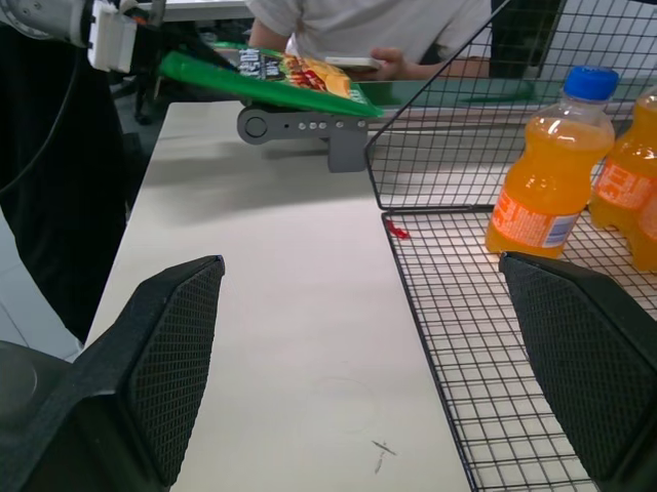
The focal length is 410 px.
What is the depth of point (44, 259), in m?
0.80
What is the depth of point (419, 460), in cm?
22.6
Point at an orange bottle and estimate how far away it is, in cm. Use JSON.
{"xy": [569, 135], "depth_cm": 27.5}
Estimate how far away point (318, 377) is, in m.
0.27
